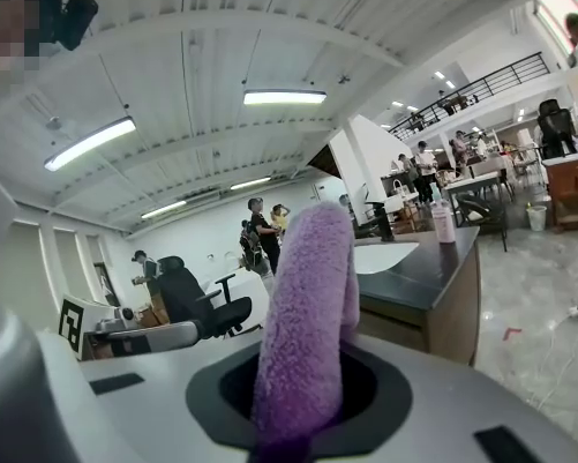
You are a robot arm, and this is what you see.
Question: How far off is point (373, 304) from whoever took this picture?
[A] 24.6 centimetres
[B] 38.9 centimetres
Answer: B

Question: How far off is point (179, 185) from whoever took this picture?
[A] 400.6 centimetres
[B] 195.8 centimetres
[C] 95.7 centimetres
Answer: A

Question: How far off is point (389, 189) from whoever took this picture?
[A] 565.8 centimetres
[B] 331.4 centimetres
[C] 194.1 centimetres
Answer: B

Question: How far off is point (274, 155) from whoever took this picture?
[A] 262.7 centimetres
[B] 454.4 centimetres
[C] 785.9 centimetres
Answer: B

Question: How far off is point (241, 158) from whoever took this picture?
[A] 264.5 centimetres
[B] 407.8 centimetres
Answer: B

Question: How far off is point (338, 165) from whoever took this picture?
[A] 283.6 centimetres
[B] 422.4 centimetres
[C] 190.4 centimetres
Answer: B

